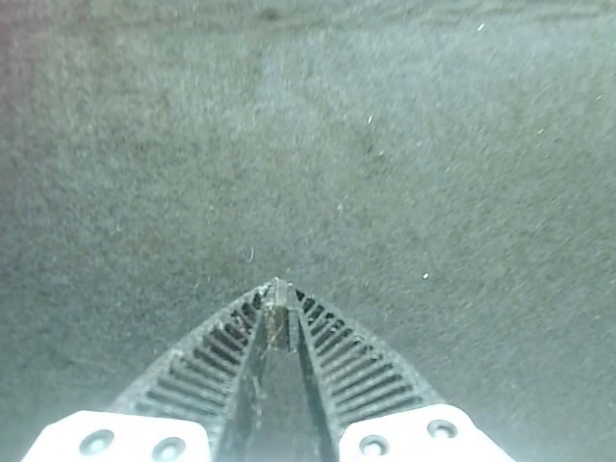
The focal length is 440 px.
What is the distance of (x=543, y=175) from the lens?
182mm

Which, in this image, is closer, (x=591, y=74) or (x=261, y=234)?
(x=261, y=234)

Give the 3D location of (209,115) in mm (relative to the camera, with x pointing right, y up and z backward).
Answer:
(-35, 41, -164)

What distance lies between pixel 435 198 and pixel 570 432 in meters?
0.10

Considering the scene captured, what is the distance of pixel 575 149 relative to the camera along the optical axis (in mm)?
187

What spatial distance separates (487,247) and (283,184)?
8.4 centimetres

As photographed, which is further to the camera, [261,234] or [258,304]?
[261,234]

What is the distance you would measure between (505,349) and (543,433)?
3.1 centimetres

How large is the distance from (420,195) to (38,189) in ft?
0.45

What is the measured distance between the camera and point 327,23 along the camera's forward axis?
0.591ft

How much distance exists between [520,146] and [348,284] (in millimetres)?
95

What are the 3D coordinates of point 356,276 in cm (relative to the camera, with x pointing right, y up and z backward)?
(2.0, -1.9, -16.0)

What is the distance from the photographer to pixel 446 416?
0.08m

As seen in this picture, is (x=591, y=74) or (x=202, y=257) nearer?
(x=202, y=257)

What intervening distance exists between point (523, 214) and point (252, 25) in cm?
13.2

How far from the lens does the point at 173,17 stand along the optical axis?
169mm

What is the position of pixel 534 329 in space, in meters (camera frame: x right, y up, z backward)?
(0.088, -0.040, -0.167)

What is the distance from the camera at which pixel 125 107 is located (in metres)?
0.16

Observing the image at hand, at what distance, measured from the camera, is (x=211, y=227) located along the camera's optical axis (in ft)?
0.51

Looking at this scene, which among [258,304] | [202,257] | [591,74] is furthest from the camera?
[591,74]

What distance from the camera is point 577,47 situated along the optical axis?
199 mm

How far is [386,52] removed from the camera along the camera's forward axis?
18.2 centimetres

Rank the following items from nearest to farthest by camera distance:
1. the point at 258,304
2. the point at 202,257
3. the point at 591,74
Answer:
the point at 258,304 → the point at 202,257 → the point at 591,74
